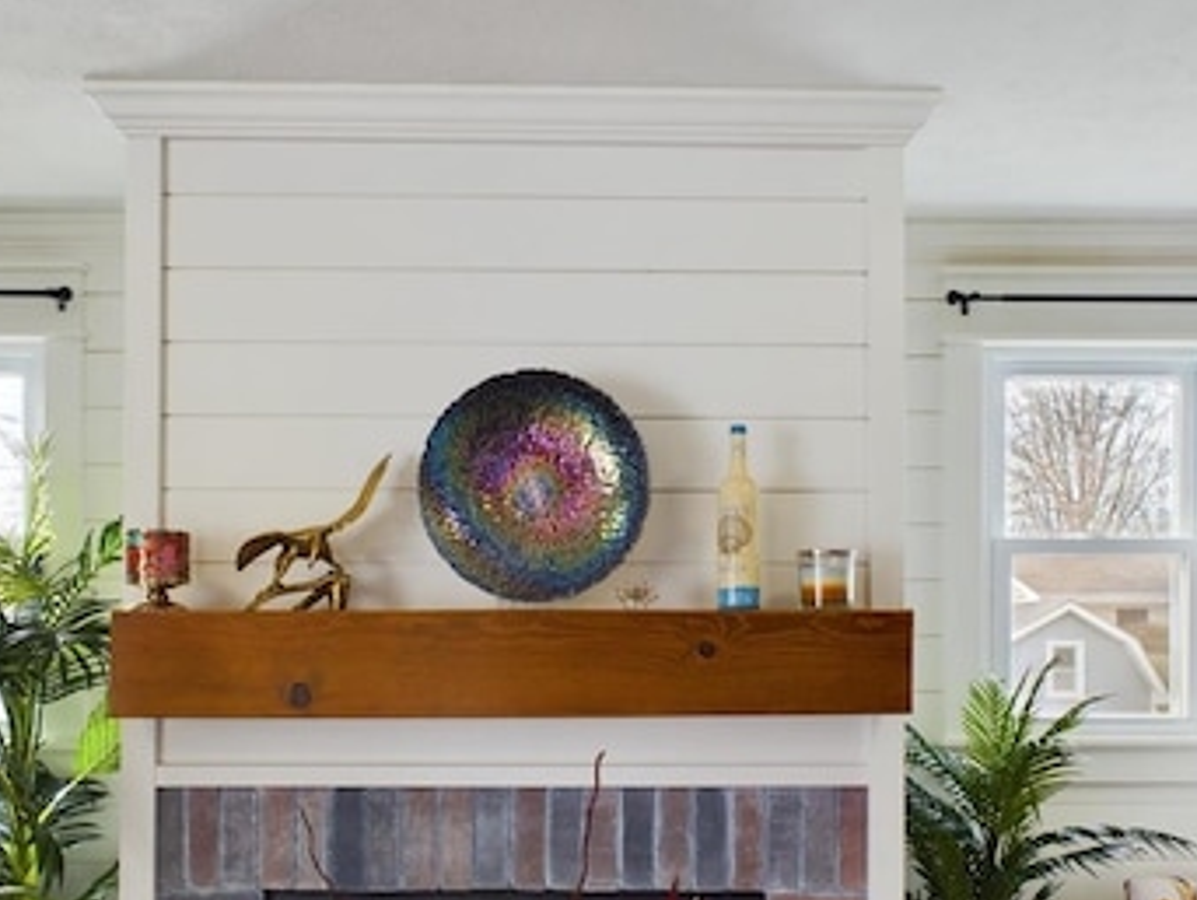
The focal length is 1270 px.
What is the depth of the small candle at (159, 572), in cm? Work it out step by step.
Edge pixels: (162, 528), (162, 606)
Actual span ≈ 13.9 cm
Span in the image = 606 - 528 = 78 px
Distance = focal length · actual span / span in the image = 1270 · 13.9 / 78 = 226.3 cm
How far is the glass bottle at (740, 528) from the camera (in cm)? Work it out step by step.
Edge pixels: (738, 423), (737, 610)
Actual span ≈ 33.8 cm
Span in the image = √((738 - 737)² + (610 - 423)²) = 187 px
Distance = focal length · actual span / span in the image = 1270 · 33.8 / 187 = 229.6 cm
